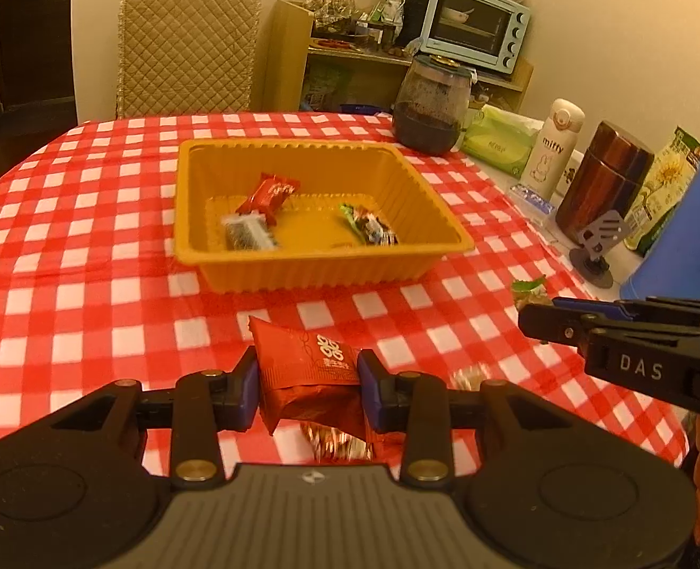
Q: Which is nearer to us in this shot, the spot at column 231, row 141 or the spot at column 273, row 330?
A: the spot at column 273, row 330
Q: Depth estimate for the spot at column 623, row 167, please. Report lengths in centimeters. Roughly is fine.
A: ~48 centimeters
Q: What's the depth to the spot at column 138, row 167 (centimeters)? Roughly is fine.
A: ~45 centimeters
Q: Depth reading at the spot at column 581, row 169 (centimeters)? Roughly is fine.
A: ~54 centimeters
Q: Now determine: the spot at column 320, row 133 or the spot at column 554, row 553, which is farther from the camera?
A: the spot at column 320, row 133
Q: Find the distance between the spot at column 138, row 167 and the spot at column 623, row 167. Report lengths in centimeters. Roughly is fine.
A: ~70 centimeters
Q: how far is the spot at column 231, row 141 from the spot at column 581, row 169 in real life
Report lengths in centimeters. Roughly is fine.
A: ~53 centimeters
